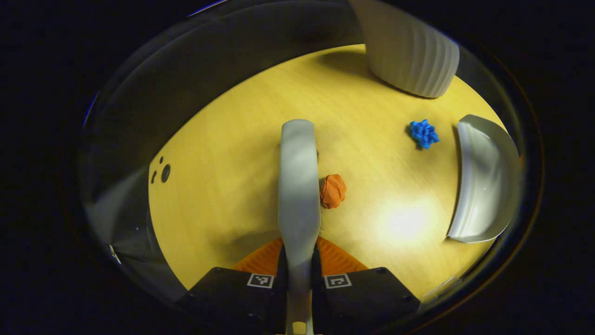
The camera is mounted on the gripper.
The small broom at x=298, y=185 from the crumpled orange scrap at x=332, y=190, distance in cm? Format: JSON
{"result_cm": 3.7}
the depth at the crumpled orange scrap at x=332, y=190 in cm? Format: JSON
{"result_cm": 14.3}
Need depth of the small broom at x=298, y=185 from the camera. Use cm. Format: JSON
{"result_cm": 12.9}
Give the depth of the yellow wooden bench at x=223, y=185 relative to the camera. Use cm. Format: JSON
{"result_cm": 21.0}
need distance the yellow wooden bench at x=223, y=185 to point x=373, y=271
Use cm. Format: JSON
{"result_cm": 22.4}
depth of point x=380, y=72
Use cm. Format: JSON
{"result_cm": 17.1}
